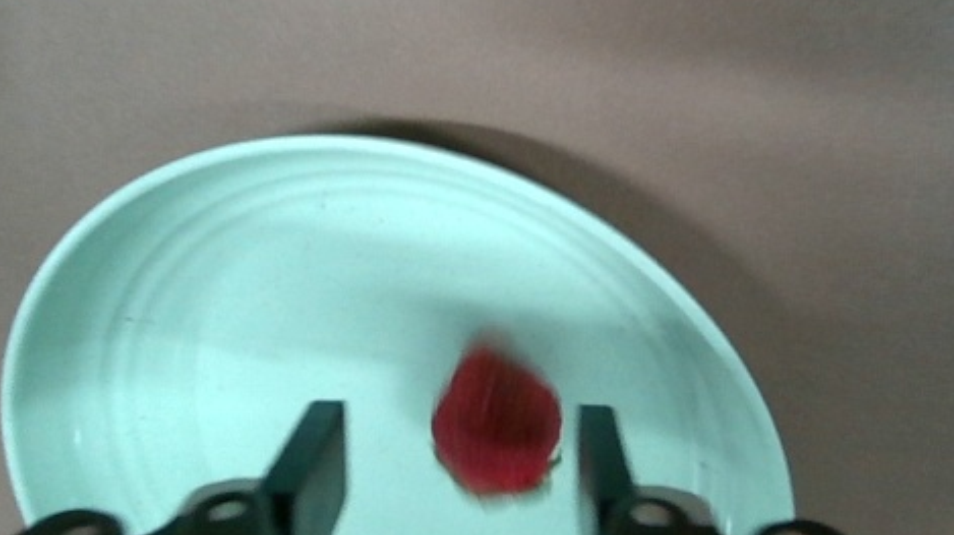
how wide the blurred strawberry at pixel 499,424 is, in m?
0.027 m
Which object lies further away from the lens, the plate at pixel 198,291 or the blurred strawberry at pixel 499,424?
the plate
